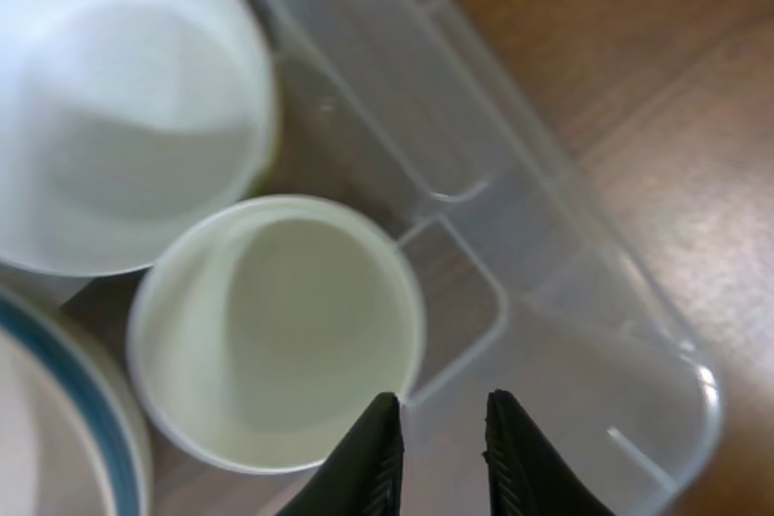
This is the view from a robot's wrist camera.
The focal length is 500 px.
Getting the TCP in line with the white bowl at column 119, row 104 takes one hundred thirty-five millimetres left and thirty-four millimetres up.
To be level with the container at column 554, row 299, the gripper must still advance one hundred fifty-six millimetres.
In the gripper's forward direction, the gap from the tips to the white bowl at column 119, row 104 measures one hundred thirty-five millimetres.
